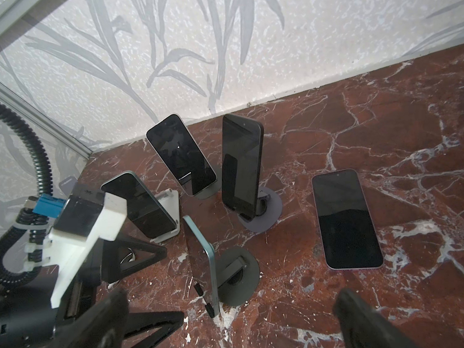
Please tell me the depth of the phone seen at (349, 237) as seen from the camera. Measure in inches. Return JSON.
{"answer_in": 11.8}

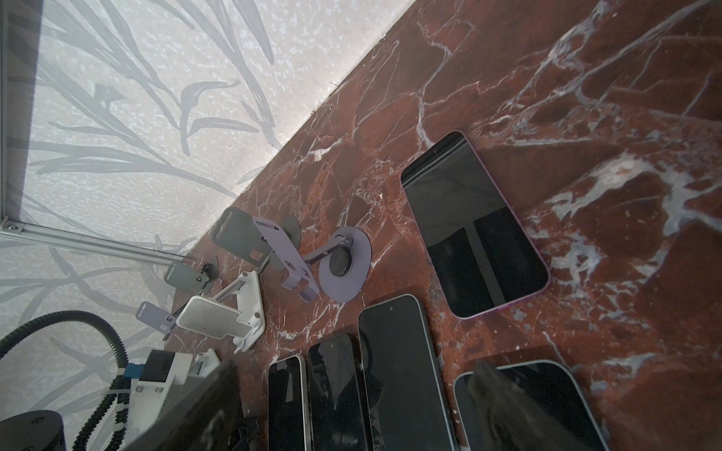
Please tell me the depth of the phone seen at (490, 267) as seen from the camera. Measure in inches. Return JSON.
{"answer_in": 7.4}

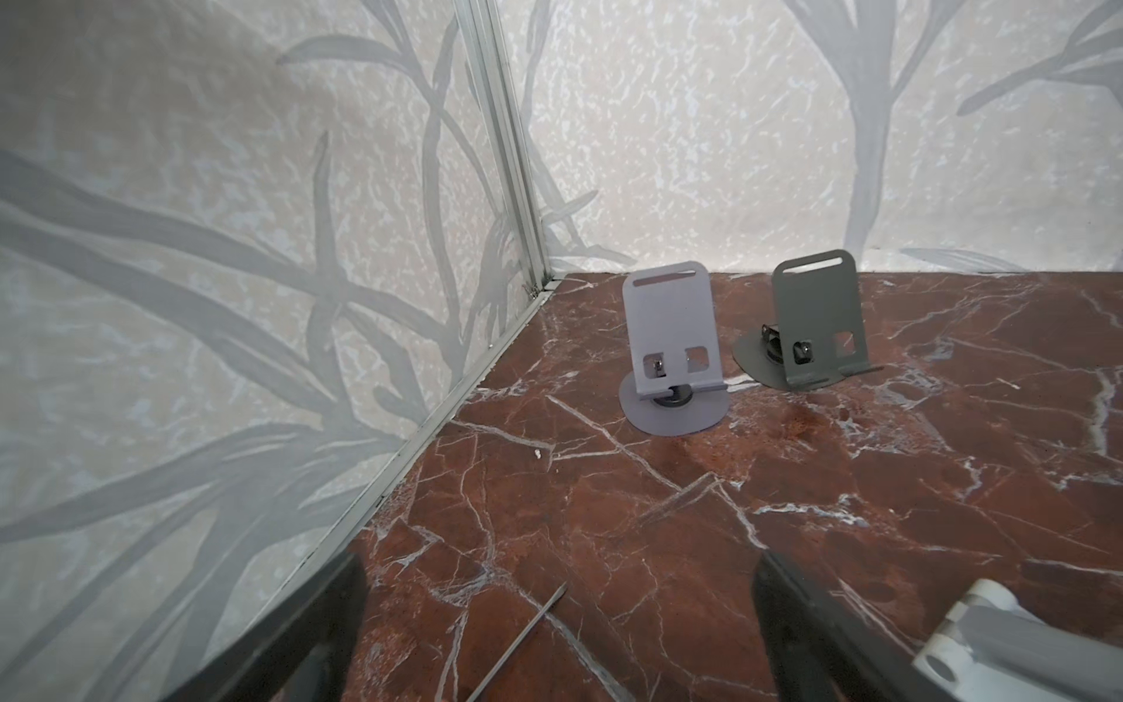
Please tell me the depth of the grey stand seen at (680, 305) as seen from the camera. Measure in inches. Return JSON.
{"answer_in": 10.5}

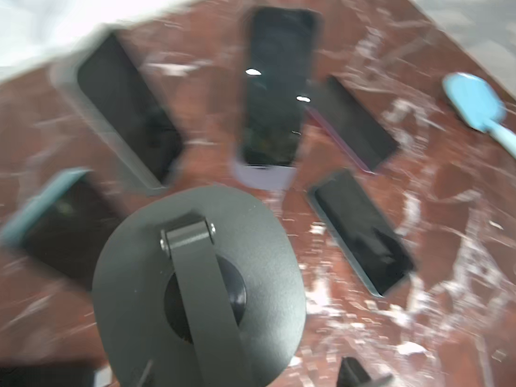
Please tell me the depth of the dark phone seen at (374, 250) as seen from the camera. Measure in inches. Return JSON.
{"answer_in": 15.1}

